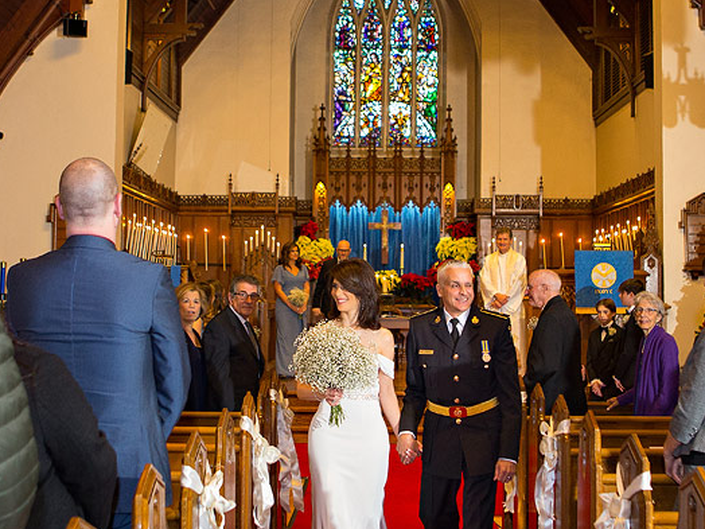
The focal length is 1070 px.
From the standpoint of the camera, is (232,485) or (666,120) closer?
(232,485)

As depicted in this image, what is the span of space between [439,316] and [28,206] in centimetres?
722

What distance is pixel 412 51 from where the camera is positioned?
17.0 meters

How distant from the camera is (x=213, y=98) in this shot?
53.0 ft

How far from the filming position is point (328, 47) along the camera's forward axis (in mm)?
16961

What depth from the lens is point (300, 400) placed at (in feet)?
34.6

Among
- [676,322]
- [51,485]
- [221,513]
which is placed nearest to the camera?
[51,485]

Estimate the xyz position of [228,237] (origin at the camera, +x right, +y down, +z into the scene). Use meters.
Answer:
(-1.82, -0.41, 15.77)

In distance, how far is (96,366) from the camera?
9.03 feet

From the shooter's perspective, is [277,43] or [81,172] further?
[277,43]

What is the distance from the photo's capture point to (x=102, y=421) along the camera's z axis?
109 inches

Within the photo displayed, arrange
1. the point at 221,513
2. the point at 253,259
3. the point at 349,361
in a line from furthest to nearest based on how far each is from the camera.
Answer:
the point at 253,259 > the point at 349,361 > the point at 221,513

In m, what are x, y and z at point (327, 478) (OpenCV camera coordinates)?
(-0.10, 0.89, 4.59)

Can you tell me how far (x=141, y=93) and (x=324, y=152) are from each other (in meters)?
4.10

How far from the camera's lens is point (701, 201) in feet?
35.3

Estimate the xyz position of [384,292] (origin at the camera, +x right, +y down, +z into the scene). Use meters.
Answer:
(0.36, 0.31, 12.14)

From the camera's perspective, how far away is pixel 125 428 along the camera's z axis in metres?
2.77

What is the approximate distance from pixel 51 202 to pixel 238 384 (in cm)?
549

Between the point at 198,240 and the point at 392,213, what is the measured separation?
2.91 metres

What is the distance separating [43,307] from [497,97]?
14.0 m

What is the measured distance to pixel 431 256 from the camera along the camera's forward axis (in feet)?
52.3

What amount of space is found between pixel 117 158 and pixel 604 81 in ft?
23.8

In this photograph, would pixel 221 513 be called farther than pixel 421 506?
No
